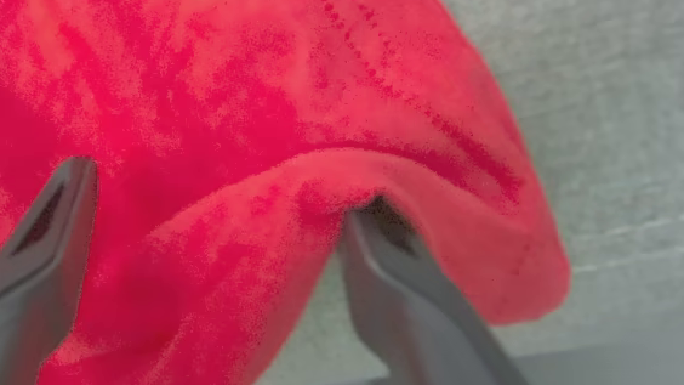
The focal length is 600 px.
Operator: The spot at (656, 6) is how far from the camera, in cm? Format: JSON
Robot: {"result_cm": 11.7}
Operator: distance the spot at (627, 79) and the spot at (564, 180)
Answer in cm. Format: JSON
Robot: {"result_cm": 2.1}
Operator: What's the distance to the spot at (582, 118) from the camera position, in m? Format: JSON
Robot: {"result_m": 0.122}
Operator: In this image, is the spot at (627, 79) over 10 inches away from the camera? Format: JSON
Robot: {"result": false}
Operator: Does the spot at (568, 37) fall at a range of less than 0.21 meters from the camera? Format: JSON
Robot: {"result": true}
